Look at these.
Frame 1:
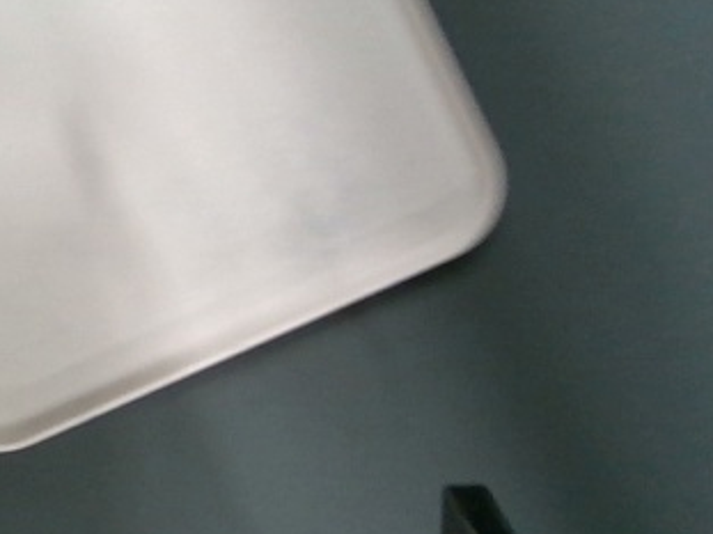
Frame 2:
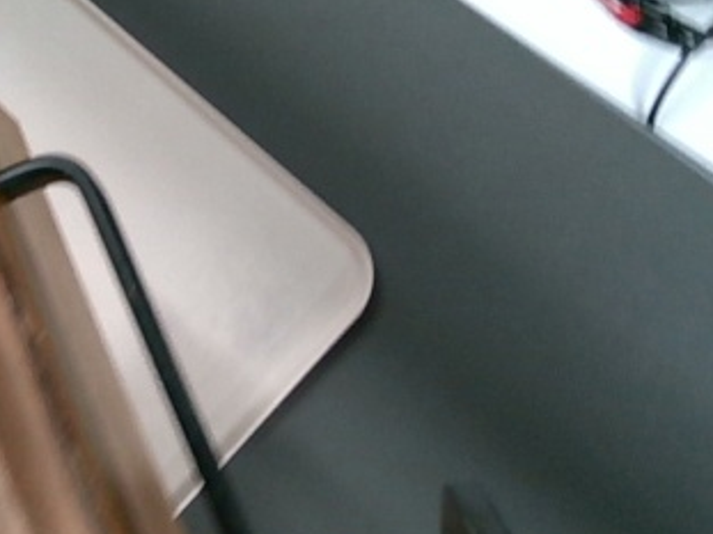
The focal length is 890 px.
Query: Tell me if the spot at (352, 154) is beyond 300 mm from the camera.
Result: yes
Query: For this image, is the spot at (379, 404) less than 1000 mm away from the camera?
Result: yes
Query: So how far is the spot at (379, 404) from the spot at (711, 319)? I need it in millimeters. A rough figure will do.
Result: 190 mm
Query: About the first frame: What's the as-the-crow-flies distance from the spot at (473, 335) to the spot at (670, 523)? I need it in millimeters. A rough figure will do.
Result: 112 mm
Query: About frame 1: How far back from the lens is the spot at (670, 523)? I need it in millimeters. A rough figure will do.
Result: 399 mm
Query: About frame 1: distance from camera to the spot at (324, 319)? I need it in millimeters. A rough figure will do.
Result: 392 mm
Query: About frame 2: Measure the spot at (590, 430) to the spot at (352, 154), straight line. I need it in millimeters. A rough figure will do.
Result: 203 mm
